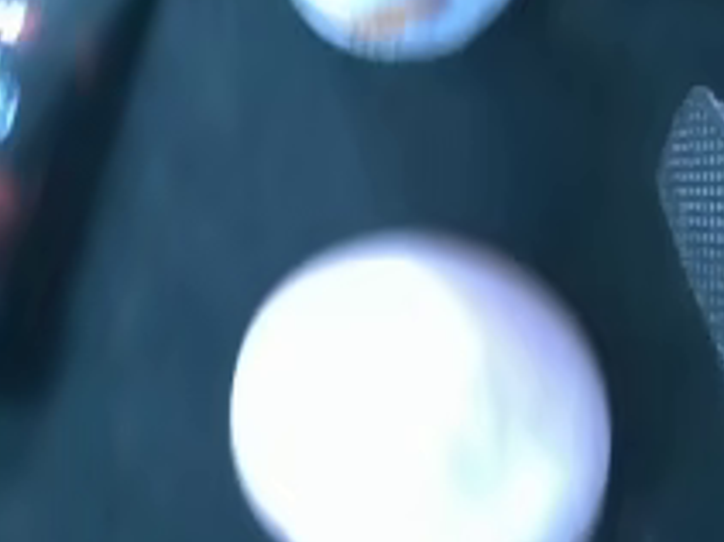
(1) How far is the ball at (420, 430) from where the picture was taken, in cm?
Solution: 19.5 cm.
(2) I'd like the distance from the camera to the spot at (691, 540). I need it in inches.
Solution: 9.1 in.
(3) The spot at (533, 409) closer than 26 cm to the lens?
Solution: Yes.
